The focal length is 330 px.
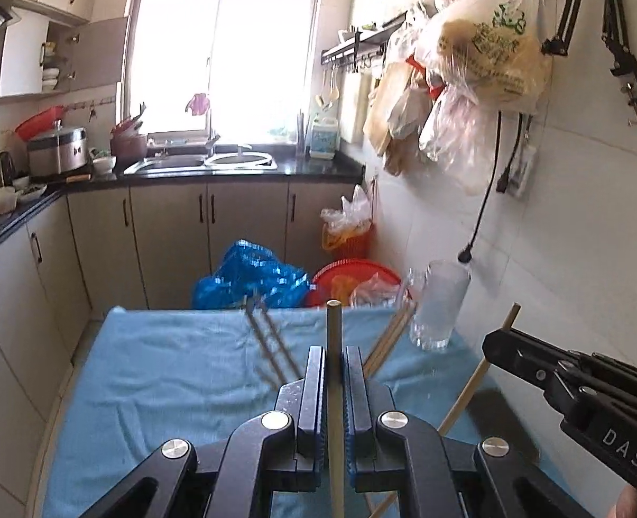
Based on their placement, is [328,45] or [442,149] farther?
[328,45]

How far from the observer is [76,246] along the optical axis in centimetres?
128.9

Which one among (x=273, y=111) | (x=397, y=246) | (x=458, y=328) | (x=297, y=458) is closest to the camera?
(x=297, y=458)

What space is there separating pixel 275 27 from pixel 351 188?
115.5cm

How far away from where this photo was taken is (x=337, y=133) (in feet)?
5.703

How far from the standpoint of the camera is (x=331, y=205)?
1.506 metres

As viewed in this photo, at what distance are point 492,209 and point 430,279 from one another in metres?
0.293

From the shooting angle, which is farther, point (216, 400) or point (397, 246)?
point (397, 246)

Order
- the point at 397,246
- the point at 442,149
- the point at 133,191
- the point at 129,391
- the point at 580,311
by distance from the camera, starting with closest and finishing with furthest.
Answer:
the point at 129,391 < the point at 580,311 < the point at 442,149 < the point at 397,246 < the point at 133,191

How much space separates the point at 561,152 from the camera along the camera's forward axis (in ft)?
1.507

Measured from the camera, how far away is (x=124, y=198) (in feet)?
4.147

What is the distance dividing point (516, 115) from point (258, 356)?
706mm

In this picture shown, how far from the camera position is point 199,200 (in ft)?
4.462

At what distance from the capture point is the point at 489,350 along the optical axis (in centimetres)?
14.7

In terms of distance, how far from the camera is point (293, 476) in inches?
2.62

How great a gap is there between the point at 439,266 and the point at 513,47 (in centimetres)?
43.6

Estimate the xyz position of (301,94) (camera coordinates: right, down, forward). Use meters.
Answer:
(-0.112, -1.000, 1.799)

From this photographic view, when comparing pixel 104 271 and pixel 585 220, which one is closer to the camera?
pixel 585 220

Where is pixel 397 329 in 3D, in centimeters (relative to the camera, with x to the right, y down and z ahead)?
(8.3, 7.4, 32.9)

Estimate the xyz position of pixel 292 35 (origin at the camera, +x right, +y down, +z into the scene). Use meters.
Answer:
(-0.174, -1.359, 1.633)

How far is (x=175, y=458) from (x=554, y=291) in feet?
2.138

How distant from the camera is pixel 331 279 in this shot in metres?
1.037

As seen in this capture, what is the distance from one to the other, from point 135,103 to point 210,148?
63.3 centimetres
